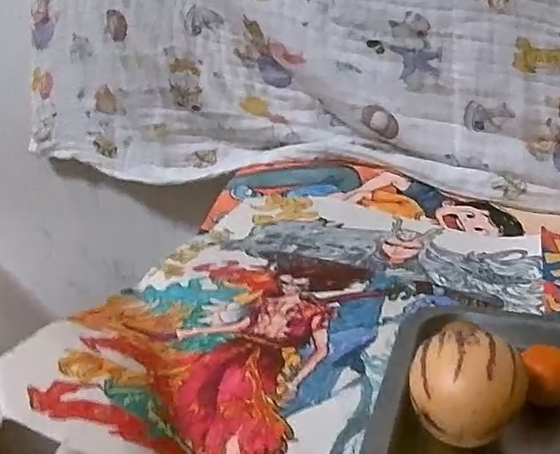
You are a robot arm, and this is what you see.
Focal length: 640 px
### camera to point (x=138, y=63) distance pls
Approximately 663 millimetres

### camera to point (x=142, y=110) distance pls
Approximately 680 millimetres

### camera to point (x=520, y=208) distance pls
Approximately 563 millimetres

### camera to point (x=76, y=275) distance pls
Approximately 821 millimetres

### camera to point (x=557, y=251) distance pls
Approximately 465 millimetres

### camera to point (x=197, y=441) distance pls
Approximately 276 millimetres

